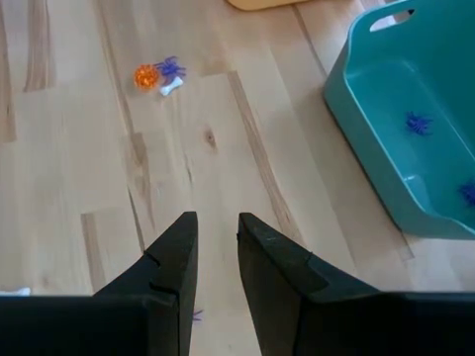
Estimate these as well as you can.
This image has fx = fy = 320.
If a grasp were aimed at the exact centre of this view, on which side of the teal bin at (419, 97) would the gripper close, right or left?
Left.
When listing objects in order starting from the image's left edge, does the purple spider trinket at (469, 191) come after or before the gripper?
After.
